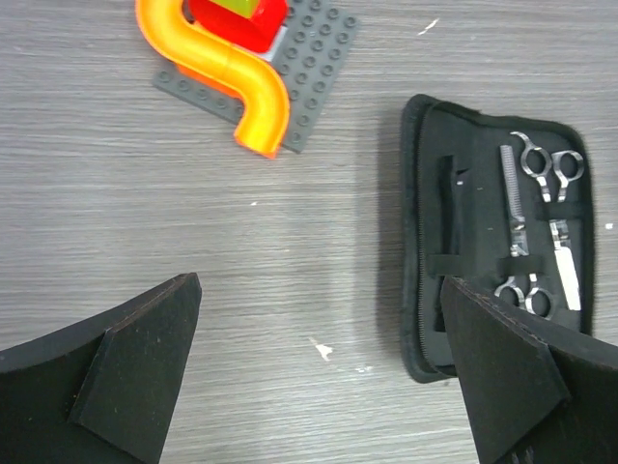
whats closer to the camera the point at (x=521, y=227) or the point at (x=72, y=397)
the point at (x=72, y=397)

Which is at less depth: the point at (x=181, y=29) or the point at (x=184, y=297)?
the point at (x=184, y=297)

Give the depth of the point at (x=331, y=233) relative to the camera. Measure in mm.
337 mm

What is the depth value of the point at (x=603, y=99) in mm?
373 mm

